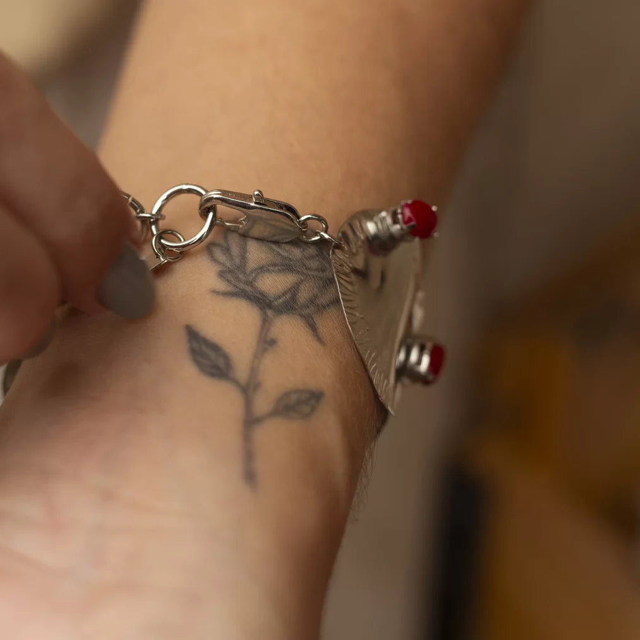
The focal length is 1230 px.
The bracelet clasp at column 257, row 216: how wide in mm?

8 mm

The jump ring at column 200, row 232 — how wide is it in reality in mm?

11 mm

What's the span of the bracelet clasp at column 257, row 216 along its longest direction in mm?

18 mm

